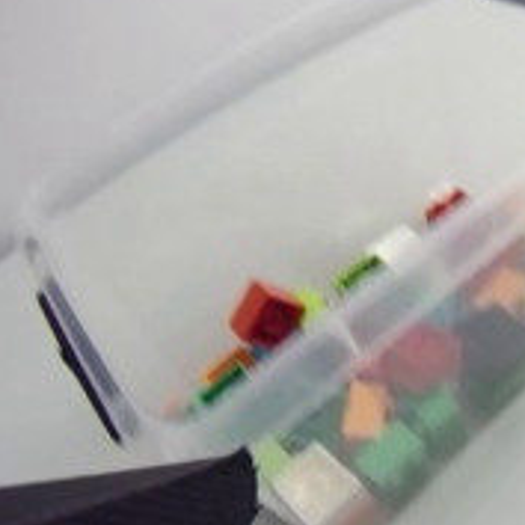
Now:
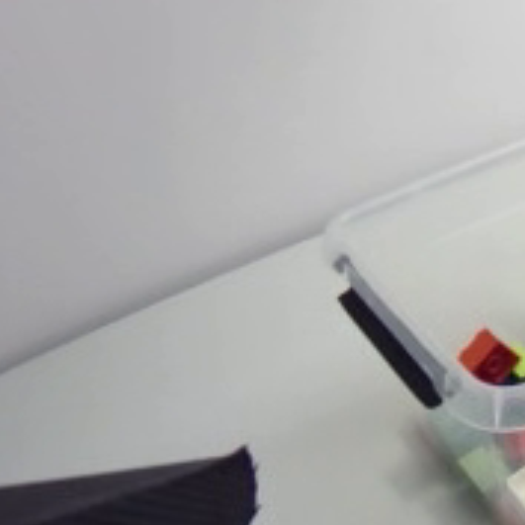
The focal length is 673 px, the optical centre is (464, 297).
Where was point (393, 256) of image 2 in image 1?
[106, 220]
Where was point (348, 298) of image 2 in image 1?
[41, 297]
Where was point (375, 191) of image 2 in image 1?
[155, 120]
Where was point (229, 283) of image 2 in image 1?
[13, 260]
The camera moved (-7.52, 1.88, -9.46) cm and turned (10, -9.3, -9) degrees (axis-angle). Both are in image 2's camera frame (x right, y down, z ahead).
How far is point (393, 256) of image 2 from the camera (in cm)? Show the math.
Match in image 1: (106, 220)
Lens distortion: too large to triangulate
Depth ≈ 41.4 cm
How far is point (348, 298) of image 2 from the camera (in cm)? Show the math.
Match in image 1: (41, 297)
Lens distortion: too large to triangulate
Depth ≈ 36.4 cm
